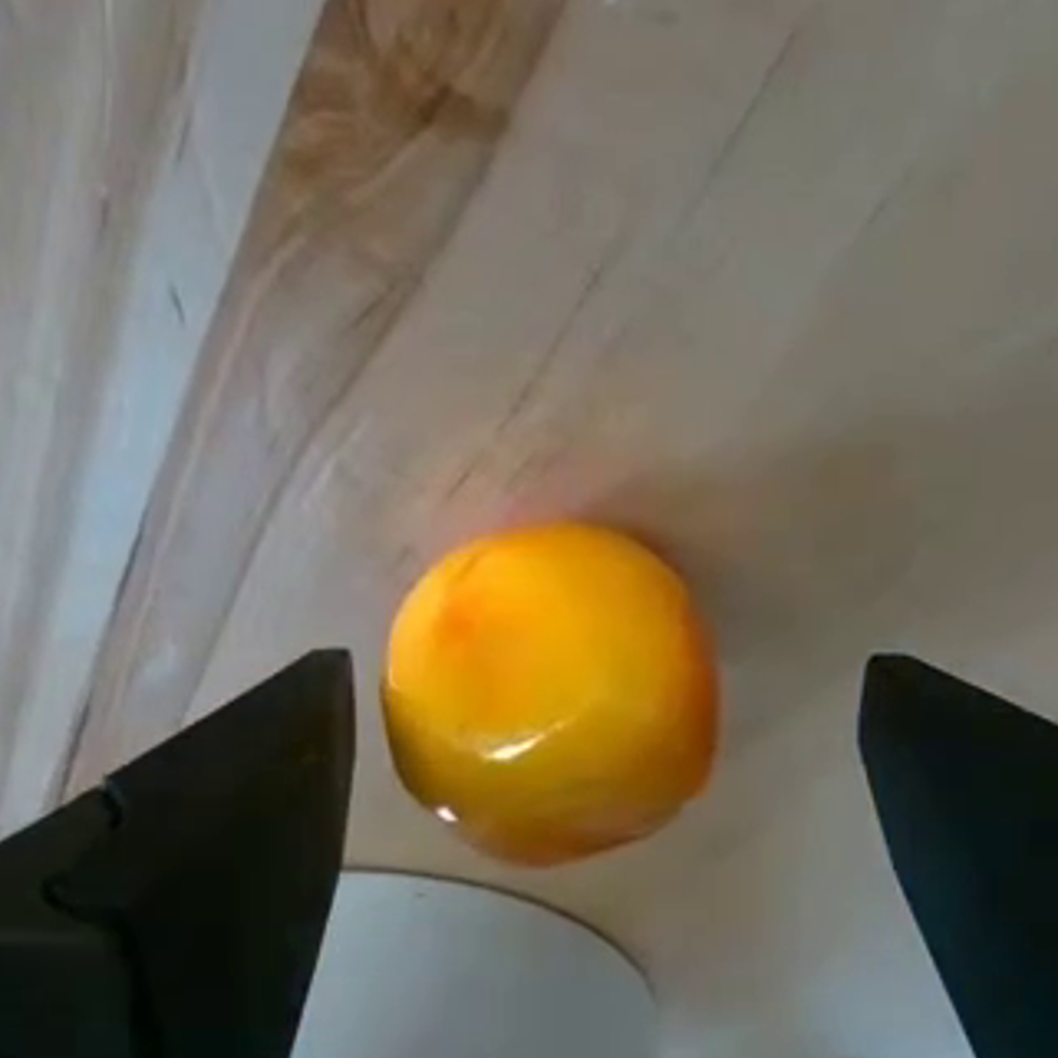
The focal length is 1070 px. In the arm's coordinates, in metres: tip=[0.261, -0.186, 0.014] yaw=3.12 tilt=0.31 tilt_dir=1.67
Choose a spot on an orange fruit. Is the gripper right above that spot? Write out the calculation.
Orange fruit: pixel (552, 690)
Spot straight below the gripper: (603, 709)
Offset right in the image ≈ -0.006 m
Offset up in the image ≈ 0.016 m
Image right, in the arm's axes = (cos(yaw), sin(yaw)) = (cos(3.12), sin(3.12)) = (-1.000, 0.022)
Image up, in the arm's axes = (-sin(yaw), cos(yaw)) = (-0.022, -1.000)
Move = offset right × image right + offset up × image up = -0.006 × (-1.000, 0.022) + 0.016 × (-0.022, -1.000) = (0.006, -0.016) m
Goal = tip + move = (0.261, -0.186) + (0.006, -0.016) = (0.267, -0.202) m
Length of the move = √(0.006² + (-0.016)²) = 0.017 m
Lined up (within 0.02 m)? 0.017 < 0.02, so yes
